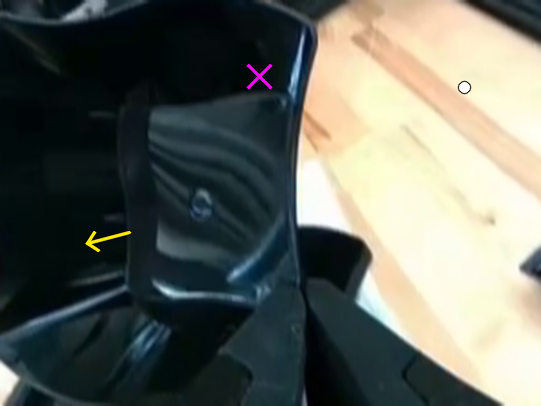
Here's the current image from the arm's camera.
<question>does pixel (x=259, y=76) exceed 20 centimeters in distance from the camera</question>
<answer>No</answer>
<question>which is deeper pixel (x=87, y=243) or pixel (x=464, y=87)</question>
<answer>Pixel (x=464, y=87)</answer>
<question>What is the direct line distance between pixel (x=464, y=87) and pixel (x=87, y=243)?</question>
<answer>39.4 centimeters</answer>
